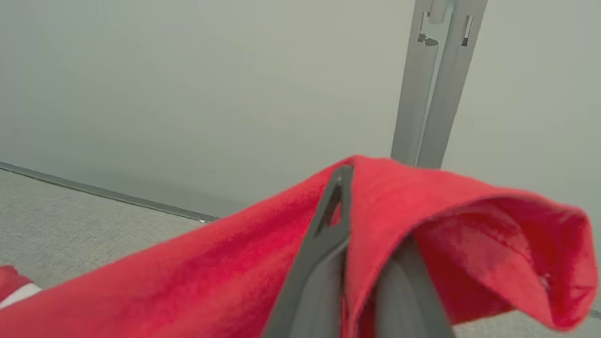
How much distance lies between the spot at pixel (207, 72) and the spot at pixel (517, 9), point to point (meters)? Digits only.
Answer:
0.403
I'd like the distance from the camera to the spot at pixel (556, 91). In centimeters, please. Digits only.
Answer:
43.4
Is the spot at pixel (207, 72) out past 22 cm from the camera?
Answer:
yes
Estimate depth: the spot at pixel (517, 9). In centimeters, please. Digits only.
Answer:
39.9
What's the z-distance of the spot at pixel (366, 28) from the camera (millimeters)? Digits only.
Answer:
457
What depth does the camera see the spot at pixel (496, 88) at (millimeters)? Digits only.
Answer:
455
